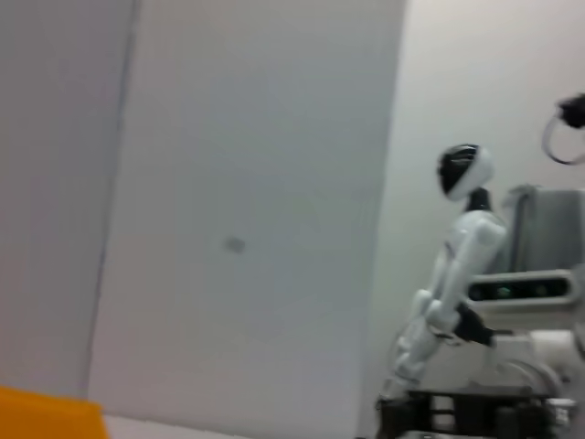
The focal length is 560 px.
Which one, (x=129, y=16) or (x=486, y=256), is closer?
(x=129, y=16)

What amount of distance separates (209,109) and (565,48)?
2.15 m

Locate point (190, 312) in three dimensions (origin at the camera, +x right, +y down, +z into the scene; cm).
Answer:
(-14.0, 13.2, 81.1)

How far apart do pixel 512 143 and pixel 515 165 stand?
9.7cm

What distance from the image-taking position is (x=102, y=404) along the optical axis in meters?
0.83

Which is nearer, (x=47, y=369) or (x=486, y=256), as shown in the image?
(x=47, y=369)

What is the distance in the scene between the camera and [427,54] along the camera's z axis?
2.50 m

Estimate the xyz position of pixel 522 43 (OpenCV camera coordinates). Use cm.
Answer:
(102.1, -77.4, 243.6)

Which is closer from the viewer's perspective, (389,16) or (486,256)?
(389,16)

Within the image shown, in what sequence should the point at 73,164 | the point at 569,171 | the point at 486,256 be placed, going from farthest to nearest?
the point at 569,171
the point at 486,256
the point at 73,164

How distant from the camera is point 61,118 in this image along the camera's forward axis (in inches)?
29.37

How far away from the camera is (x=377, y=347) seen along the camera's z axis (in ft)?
8.33

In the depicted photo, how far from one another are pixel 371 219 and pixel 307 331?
18.1 cm

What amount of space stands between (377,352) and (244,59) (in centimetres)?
198.3

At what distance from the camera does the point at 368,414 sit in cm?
255.8

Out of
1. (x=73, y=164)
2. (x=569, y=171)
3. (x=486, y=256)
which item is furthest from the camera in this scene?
(x=569, y=171)

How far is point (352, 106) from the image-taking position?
77.8 centimetres

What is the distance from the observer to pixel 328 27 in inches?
30.85

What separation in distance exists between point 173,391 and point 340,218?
34.9 centimetres

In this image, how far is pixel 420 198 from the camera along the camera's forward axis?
2.51 m

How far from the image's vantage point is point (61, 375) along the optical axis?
2.642ft

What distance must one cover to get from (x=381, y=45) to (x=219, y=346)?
18.94 inches

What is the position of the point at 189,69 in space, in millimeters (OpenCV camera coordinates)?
(-140, -221, 811)
